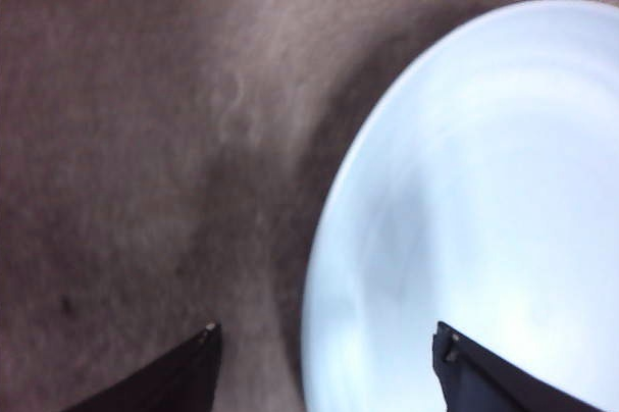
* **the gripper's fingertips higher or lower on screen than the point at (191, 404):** higher
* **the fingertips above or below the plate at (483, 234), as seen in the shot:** below
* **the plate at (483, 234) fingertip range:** 2.7 in
